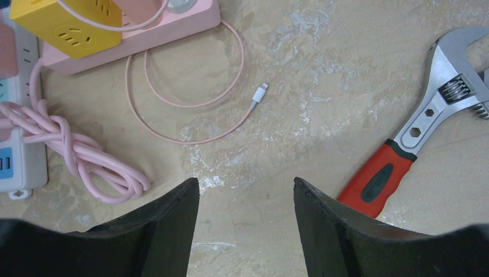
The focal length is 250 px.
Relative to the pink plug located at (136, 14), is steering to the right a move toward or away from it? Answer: away from
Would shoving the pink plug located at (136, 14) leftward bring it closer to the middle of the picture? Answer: no
